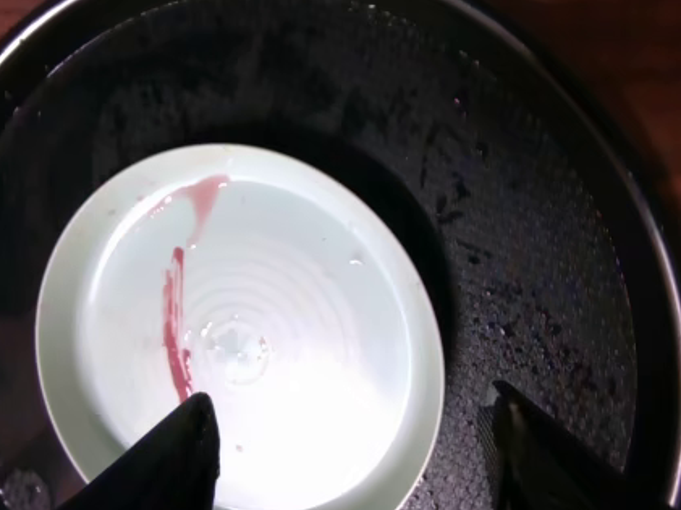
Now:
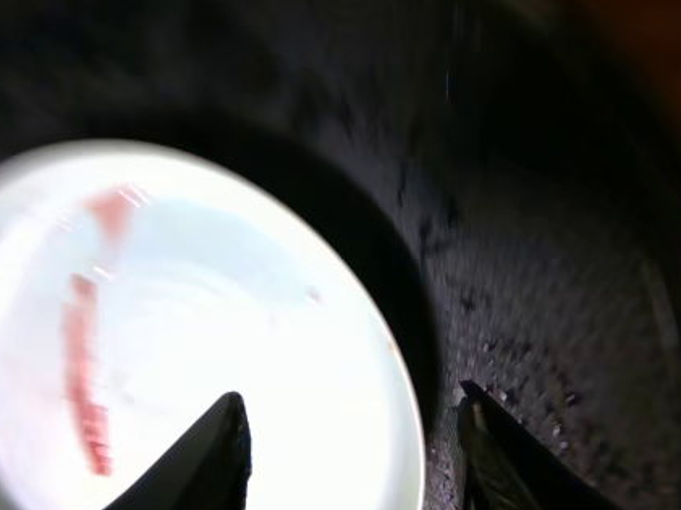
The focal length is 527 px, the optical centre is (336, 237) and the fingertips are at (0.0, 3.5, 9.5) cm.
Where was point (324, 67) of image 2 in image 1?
[366, 85]
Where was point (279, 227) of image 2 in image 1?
[334, 202]
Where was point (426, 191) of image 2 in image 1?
[441, 175]
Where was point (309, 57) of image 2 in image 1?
[355, 79]
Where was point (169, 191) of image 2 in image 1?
[249, 180]
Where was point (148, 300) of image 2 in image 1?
[228, 264]
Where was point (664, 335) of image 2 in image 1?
[617, 278]
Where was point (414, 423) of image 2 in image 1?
[435, 350]
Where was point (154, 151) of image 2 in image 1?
[241, 149]
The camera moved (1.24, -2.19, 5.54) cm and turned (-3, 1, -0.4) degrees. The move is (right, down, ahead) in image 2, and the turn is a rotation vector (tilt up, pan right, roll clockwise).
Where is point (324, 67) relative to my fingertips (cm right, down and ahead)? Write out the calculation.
Same point in image 1: (366, 85)
Lens distortion: small
With the camera's turn undone = (366, 85) rotated by (3, -1, 0.4) degrees = (358, 55)
Shift in x = 358 - 324 = 34 px
Pixels from centre = 358 - 336 = 22 px
Depth = (focal length * move right - pixels from centre * move ahead) / shift = (527 * 1.24 - 22 * 5.54) / 34 = (653.48 - 121.88) / 34 = 531.6 / 34 = 15.6 cm
Right of the camera = (x - centre x) * depth / focal length = (324 - 336) * 15.6 / 527 = -0.4 cm
Down from the camera = (y - centre y) * depth / focal length = (67 - 237) * 15.6 / 527 = -5.0 cm
From the fingertips = (right, down, depth) - fingertips = (-0.4, -5.0, 15.6) - (0.0, 3.5, 9.5) = (-0.4, -8.5, 6.1) cm
If I closed now, would that point be between the fingertips? no
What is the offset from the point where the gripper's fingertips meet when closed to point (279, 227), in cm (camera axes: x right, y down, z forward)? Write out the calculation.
Same point in image 1: (334, 202)
Lens distortion: small
With the camera's turn undone = (334, 202) rotated by (3, -1, 0.4) degrees = (325, 174)
Shift in y = 174 - 227 = -53 px
Pixels from centre = 174 - 237 = -63 px
Depth = (focal length * move down - pixels from centre * move ahead) / shift = (527 * (-2.19) - (-63) * 5.54) / (-53) = (-1154.13 - (-349.02)) / (-53) = -805.11 / (-53) = 15.2 cm
Right of the camera = (x - centre x) * depth / focal length = (279 - 336) * 15.2 / 527 = -1.6 cm
Down from the camera = (y - centre y) * depth / focal length = (227 - 237) * 15.2 / 527 = -0.3 cm
From the fingertips = (right, down, depth) - fingertips = (-1.6, -0.3, 15.2) - (0.0, 3.5, 9.5) = (-1.6, -3.8, 5.7) cm
If I closed now, would that point be between the fingertips? no
